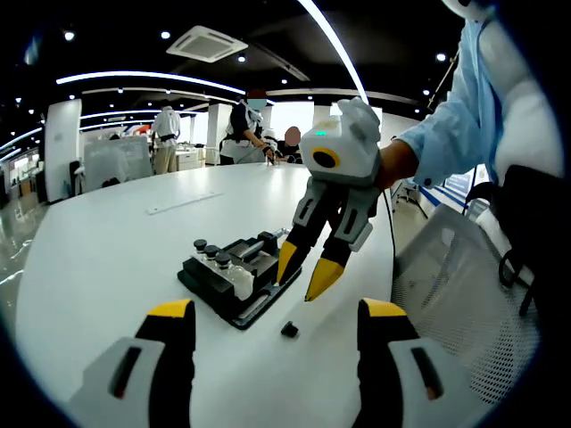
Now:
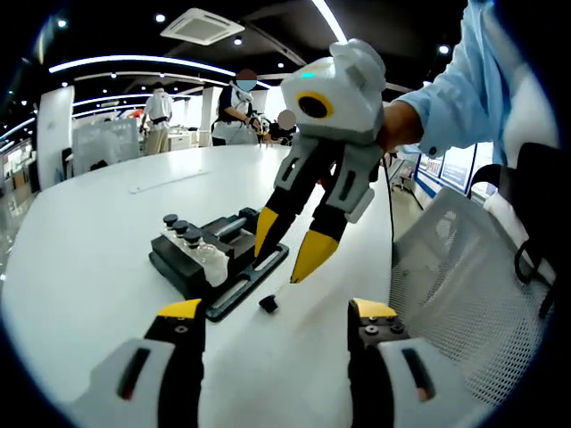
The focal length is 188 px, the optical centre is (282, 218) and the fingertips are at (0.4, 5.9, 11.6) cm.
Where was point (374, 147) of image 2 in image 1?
[372, 189]
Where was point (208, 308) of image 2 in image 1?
[236, 319]
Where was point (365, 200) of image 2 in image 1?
[365, 232]
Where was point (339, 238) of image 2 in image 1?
[344, 264]
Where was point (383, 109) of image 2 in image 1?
[383, 152]
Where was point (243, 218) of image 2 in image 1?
[261, 242]
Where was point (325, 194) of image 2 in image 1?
[333, 229]
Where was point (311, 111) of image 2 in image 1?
[323, 162]
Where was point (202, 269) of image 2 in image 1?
[232, 287]
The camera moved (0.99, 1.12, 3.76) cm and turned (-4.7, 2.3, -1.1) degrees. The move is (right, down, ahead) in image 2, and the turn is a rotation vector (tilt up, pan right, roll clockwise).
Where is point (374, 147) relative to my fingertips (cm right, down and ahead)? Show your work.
Same point in image 1: (372, 189)
Lens distortion: too large to triangulate
Estimated depth ≈ 13.2 cm
Right of the camera ≈ 7.5 cm
Down from the camera ≈ -5.7 cm
From the fingertips = (right, down, depth) - fingertips = (7.5, -5.7, 13.2) - (0.4, 5.9, 11.6) = (7.1, -11.6, 1.6) cm
Would the fingertips close on that exact spot? no
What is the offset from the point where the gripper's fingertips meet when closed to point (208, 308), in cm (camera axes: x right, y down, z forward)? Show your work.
Same point in image 1: (236, 319)
Lens distortion: too large to triangulate
Estimated depth ≈ 15.7 cm
Right of the camera ≈ -7.2 cm
Down from the camera ≈ 8.8 cm
From the fingertips = (right, down, depth) - fingertips = (-7.2, 8.8, 15.7) - (0.4, 5.9, 11.6) = (-7.6, 2.9, 4.1) cm
Would the fingertips close on that exact spot? no
